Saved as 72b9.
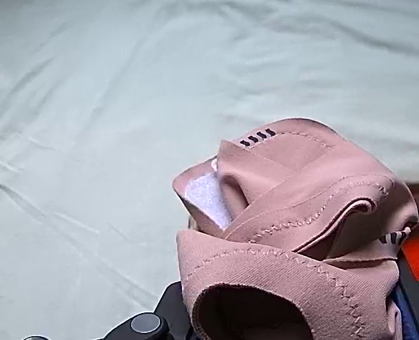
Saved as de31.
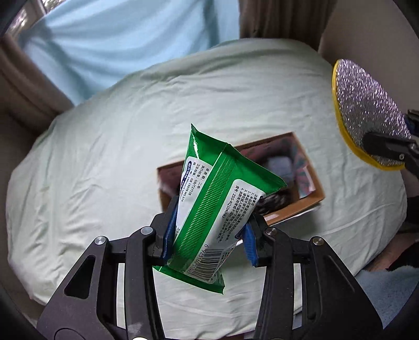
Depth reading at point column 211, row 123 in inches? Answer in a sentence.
Point column 211, row 123 has a depth from the camera of 19.0 inches.

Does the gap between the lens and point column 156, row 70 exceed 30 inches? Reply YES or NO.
NO

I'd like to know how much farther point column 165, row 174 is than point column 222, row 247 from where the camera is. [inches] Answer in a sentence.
The additional distance from the camera to point column 165, row 174, beyond point column 222, row 247, is 10.2 inches.

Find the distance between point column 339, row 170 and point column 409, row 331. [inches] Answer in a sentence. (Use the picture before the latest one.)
As the crow flies, point column 339, row 170 to point column 409, row 331 is 2.0 inches.

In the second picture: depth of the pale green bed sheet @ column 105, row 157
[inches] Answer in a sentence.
Seen from the camera, the pale green bed sheet @ column 105, row 157 lies at a depth of 19.0 inches.

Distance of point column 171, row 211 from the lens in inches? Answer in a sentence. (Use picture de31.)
As far as I can tell, point column 171, row 211 is 3.6 inches from the camera.

